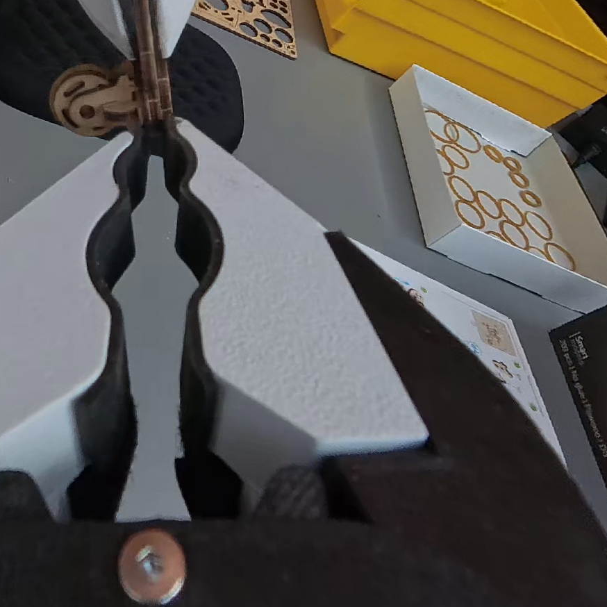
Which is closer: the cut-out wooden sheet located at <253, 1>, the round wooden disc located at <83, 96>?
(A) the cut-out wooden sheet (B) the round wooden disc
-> B
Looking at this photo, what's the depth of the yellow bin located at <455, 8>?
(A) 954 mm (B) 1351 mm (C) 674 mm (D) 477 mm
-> D
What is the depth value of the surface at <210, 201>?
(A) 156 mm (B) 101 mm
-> B
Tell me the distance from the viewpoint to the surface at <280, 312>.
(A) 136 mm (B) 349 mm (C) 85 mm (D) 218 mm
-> C
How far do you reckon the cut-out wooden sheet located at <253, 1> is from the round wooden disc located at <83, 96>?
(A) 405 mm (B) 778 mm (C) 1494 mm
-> A
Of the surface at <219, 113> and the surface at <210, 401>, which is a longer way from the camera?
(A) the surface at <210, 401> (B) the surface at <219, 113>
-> B
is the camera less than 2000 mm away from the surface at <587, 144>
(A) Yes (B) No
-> A
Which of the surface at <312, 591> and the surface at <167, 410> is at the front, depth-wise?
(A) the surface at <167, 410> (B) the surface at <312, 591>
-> B
